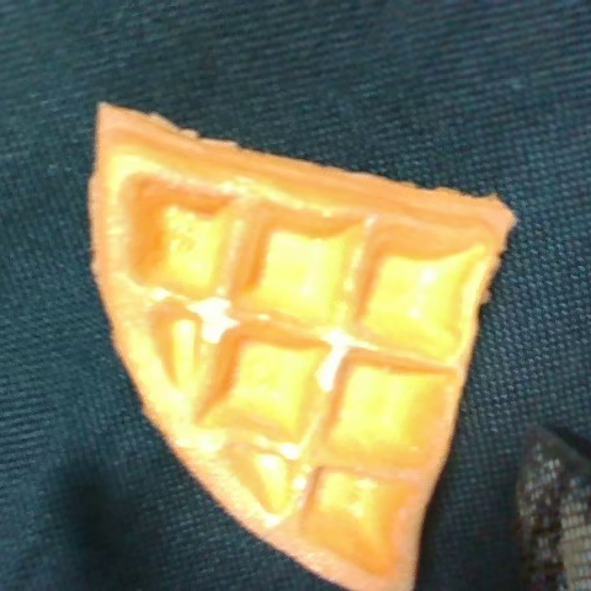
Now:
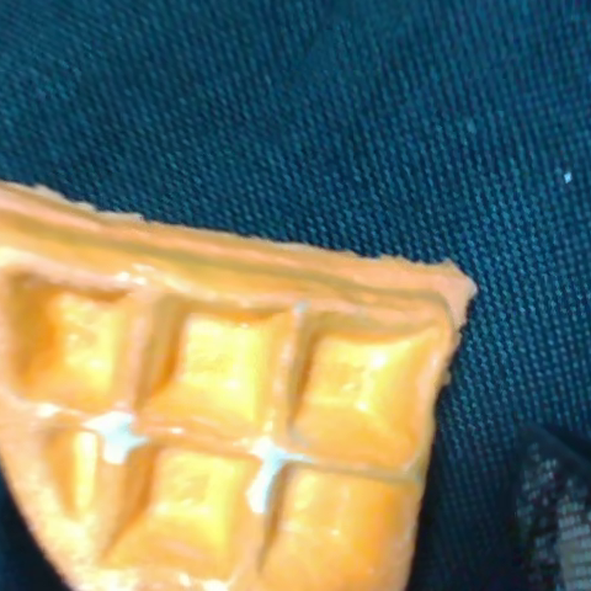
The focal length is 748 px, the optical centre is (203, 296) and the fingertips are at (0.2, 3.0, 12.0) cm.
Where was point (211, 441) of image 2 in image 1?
[290, 328]
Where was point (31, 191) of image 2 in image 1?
[146, 118]
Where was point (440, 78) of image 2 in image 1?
[492, 41]
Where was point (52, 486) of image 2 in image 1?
[159, 359]
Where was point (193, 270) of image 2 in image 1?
[284, 183]
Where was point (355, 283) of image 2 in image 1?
[415, 206]
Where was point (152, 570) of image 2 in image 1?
[237, 431]
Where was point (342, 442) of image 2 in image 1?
[398, 338]
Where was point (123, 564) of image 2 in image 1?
[214, 425]
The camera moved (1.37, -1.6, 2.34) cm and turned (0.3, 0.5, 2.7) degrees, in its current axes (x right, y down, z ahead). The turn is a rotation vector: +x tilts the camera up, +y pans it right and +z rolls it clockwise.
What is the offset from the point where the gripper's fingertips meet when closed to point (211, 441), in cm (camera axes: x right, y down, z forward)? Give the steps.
In image 1: (290, 328)
Lens distortion: small
With the camera's turn undone = (290, 328) rotated by (-0.3, -0.5, -2.7) degrees = (285, 328)
Parallax in y = 328 − 441 = -113 px
Pixels from centre = 328 − 296 = 32 px
Depth = (focal length × move down − pixels from centre × move ahead) / parallax = (748 × (-1.6) − 32 × 2.34) / (-113) = (-1196.8 − 74.88) / (-113) = -1271.68 / (-113) = 11.3 cm
Right of the camera = (x − centre x) × depth / focal length = (211 − 203) × 11.3 / 748 = 0.1 cm
Down from the camera = (y − centre y) × depth / focal length = (441 − 296) × 11.3 / 748 = 2.2 cm
Offset = (right, down, depth) − fingertips = (0.1, 2.2, 11.3) − (0.2, 3.0, 12.0) = (-0.1, -0.8, -0.7) cm
Would the fingertips close on that exact spot? maybe
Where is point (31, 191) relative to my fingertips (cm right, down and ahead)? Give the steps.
In image 1: (146, 118)
Lens distortion: small
With the camera's turn undone = (146, 118) rotated by (-0.3, -0.5, -2.7) degrees = (131, 125)
Parallax in x = 131 − 31 = 100 px
Pixels from centre = 131 − 203 = -72 px
Depth = (focal length × move right − pixels from centre × move ahead) / parallax = (748 × 1.37 − (-72) × 2.34) / 100 = (1024.76 − (-168.48)) / 100 = 1193.24 / 100 = 11.9 cm
Right of the camera = (x − centre x) × depth / focal length = (31 − 203) × 11.9 / 748 = -2.7 cm
Down from the camera = (y − centre y) × depth / focal length = (191 − 296) × 11.9 / 748 = -1.7 cm
Offset = (right, down, depth) − fingertips = (-2.7, -1.7, 11.9) − (0.2, 3.0, 12.0) = (-2.9, -4.7, -0.1) cm
Would the fingertips close on that exact spot? no
